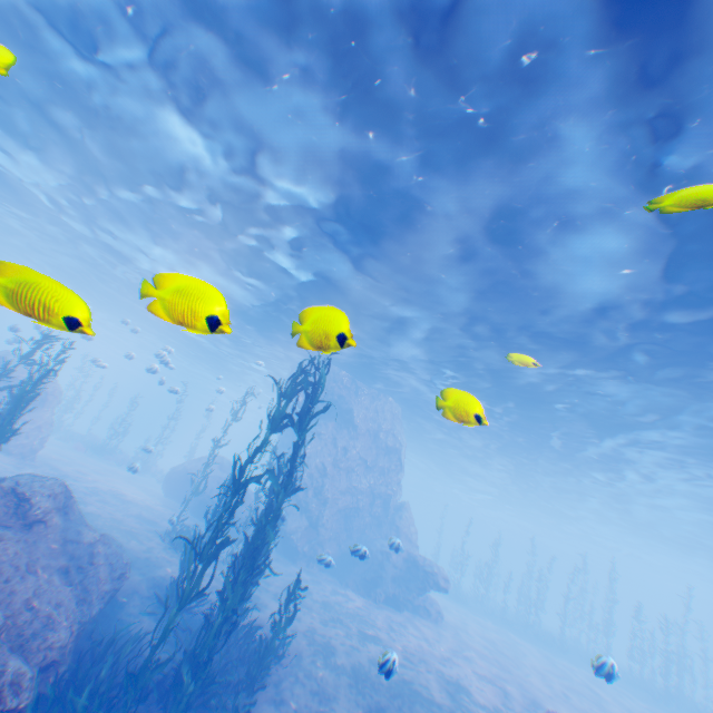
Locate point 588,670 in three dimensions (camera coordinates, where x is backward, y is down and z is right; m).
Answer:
(-26.48, 23.30, 17.26)

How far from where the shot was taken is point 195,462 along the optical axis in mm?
24391

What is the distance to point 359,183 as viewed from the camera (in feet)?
35.9

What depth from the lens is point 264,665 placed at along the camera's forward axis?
9.07 meters

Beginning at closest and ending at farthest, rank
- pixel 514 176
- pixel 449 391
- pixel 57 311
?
pixel 57 311 < pixel 449 391 < pixel 514 176

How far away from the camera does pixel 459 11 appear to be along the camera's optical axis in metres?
6.61

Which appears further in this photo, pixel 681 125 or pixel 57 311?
pixel 681 125

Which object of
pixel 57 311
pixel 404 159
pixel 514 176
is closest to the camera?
pixel 57 311

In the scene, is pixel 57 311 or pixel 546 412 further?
pixel 546 412

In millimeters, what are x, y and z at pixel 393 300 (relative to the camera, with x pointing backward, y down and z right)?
(-15992, -2524, 1674)

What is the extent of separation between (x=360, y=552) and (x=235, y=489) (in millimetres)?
4968

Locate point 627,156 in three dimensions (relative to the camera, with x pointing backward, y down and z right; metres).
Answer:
(-7.66, -4.30, 5.83)

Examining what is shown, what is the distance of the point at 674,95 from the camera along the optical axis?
6527mm

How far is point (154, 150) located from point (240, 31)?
265 inches

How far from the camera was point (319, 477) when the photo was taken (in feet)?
74.7

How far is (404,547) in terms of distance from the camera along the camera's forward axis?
2205cm

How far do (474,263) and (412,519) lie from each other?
67.9ft

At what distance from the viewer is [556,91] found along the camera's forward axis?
713 cm

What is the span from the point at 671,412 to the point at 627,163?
13042 millimetres

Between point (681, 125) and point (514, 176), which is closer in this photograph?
point (681, 125)

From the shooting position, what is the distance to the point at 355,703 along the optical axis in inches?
382

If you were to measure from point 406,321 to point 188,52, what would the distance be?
478 inches

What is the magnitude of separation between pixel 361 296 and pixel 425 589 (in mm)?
16890
